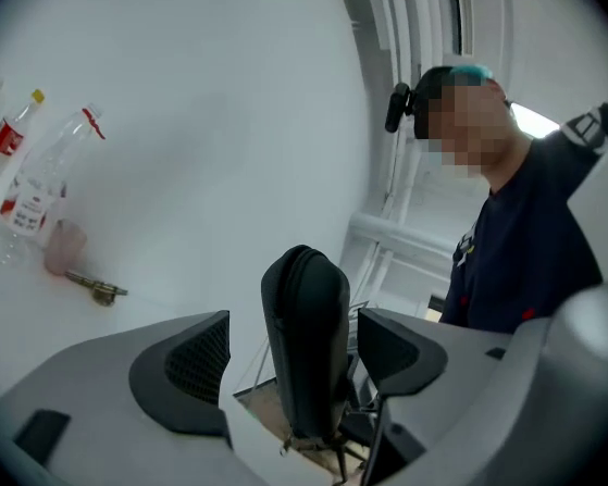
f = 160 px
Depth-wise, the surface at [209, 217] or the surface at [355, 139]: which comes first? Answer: surface at [209, 217]
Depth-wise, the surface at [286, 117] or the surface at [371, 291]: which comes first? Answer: surface at [286, 117]
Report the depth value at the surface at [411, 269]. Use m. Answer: 1.81
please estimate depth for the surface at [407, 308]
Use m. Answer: 1.66
